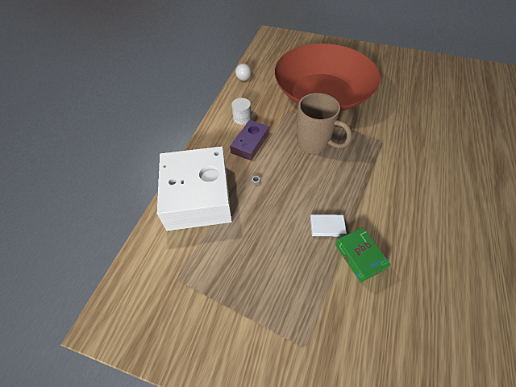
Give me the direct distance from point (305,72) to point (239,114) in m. 0.235
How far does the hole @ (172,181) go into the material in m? 0.010
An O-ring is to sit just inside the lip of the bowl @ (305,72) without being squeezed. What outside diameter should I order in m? 0.235
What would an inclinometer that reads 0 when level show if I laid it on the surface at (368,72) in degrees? 54
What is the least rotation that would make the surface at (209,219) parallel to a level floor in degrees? 90
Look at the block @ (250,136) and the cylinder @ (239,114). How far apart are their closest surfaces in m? 0.014
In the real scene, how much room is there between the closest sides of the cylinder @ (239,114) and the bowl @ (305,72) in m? 0.073
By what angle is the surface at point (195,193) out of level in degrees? 0
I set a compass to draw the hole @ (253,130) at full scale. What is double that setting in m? 0.024
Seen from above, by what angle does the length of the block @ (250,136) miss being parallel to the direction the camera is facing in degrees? 28
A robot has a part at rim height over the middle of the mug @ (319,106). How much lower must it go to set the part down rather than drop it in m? 0.091
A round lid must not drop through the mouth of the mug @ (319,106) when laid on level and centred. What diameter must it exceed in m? 0.071
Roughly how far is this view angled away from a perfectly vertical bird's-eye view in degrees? 34
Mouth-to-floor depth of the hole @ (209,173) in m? 0.008
